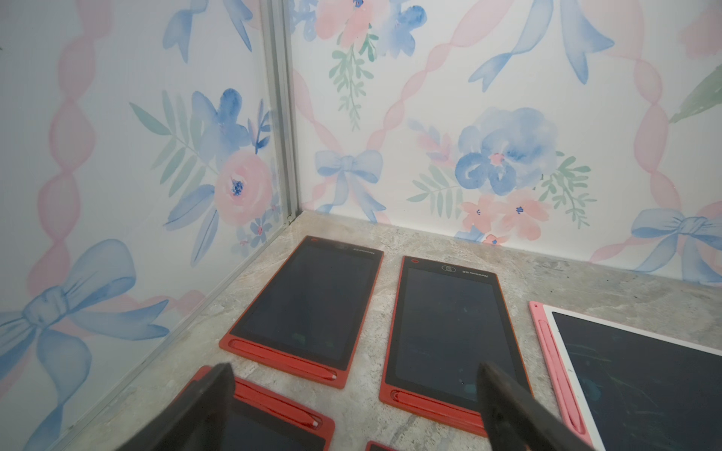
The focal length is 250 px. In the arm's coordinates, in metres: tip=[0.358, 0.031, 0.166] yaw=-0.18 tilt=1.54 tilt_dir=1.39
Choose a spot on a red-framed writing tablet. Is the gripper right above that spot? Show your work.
Red-framed writing tablet: at (284, 420)
Where the gripper would land: below the image
Offset right in the image ~ -0.054 m
Offset up in the image ~ 0.056 m
Image right, in the arm's axes = (cos(yaw), sin(yaw)) = (cos(-0.18), sin(-0.18)) = (0.984, -0.179)
Image up, in the arm's axes = (-sin(yaw), cos(yaw)) = (0.179, 0.984)
Move = offset right * image right + offset up * image up = -0.054 * (0.984, -0.179) + 0.056 * (0.179, 0.984) = (-0.043, 0.065) m
Goal = tip + move = (0.358, 0.031) + (-0.043, 0.065) = (0.315, 0.096) m
Length of the move = sqrt((-0.043)**2 + 0.065**2) = 0.078 m
Lined up (within 0.02 m)? 0.078 >= 0.02, so no
